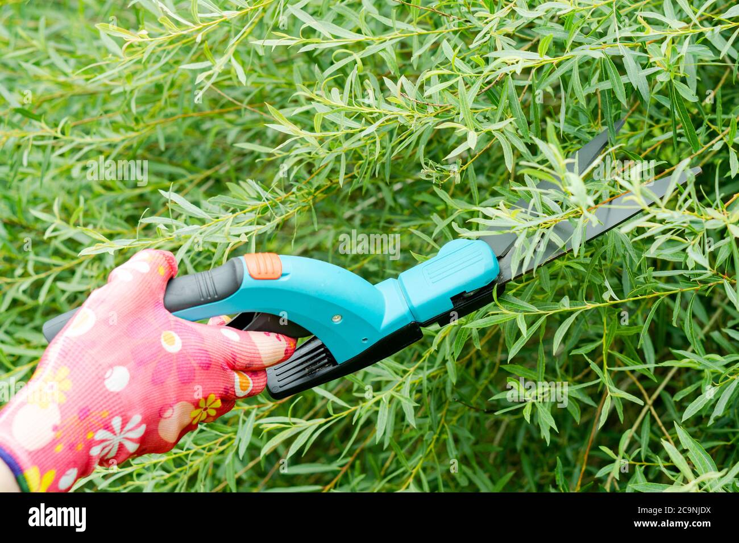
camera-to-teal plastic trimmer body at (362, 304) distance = 51.8 centimeters
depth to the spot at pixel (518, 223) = 48.0 centimeters
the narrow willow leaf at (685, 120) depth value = 51.4 centimeters
